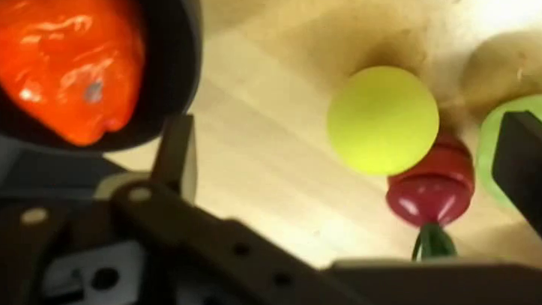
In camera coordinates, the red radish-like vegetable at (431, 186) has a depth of 31.1 centimeters.
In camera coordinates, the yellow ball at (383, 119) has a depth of 26.0 centimeters.
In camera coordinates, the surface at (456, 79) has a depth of 30.7 centimeters.
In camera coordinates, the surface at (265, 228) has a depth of 44.9 centimeters.
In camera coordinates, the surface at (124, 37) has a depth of 25.6 centimeters.
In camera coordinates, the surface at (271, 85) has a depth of 33.0 centimeters.
